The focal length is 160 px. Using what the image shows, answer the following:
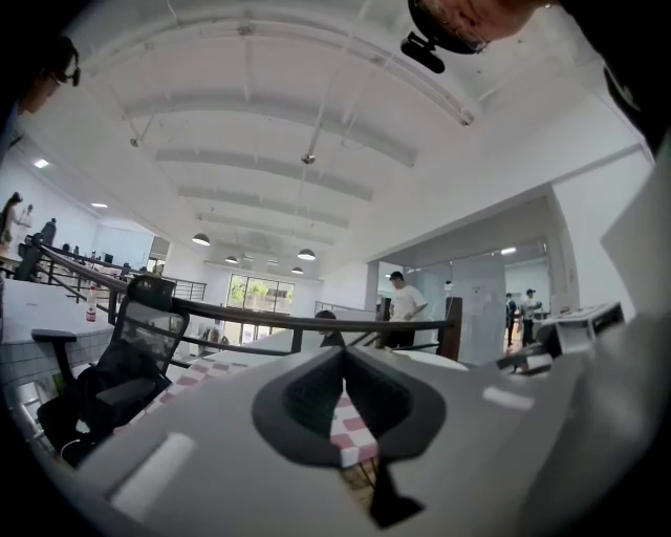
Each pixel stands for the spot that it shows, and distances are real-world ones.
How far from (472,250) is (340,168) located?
340.5 centimetres

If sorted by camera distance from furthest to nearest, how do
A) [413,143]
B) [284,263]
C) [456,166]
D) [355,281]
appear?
1. [284,263]
2. [355,281]
3. [413,143]
4. [456,166]

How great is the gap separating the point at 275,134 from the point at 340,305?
4591 millimetres

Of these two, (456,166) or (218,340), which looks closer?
(456,166)

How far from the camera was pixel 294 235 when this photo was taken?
198.56 inches

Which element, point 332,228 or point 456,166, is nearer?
point 456,166

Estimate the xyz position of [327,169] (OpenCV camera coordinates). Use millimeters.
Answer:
(-221, -2008, 2887)

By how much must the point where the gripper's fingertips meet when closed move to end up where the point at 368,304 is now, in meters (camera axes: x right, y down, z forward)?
(0.745, 0.855, 3.783)

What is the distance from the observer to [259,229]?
15.499 feet

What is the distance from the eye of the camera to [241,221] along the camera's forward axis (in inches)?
177.43

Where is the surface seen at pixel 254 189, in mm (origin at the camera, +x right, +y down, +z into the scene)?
(-2136, -2016, 3494)

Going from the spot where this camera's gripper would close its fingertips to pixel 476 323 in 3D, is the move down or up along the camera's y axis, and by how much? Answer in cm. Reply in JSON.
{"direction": "down", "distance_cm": 115.8}

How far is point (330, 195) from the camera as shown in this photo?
143.03 inches

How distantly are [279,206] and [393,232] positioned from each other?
3.125 meters

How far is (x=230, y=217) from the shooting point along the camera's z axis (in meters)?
4.364

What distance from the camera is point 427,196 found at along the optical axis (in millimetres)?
2011

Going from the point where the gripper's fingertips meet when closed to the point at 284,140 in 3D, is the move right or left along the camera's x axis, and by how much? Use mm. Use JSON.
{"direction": "left", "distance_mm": 963}

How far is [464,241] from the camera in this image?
3002mm

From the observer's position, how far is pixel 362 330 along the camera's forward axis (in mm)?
1081

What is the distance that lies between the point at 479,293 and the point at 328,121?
4.320m

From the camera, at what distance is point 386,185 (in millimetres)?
3088

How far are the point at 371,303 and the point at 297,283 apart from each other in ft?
9.744

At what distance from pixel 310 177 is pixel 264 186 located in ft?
4.095

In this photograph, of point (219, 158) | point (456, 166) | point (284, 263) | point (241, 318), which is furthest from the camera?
point (284, 263)

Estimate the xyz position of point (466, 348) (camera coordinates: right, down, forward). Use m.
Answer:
(2.910, 1.833, 2.815)

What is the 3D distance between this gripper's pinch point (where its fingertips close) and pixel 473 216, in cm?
206.4
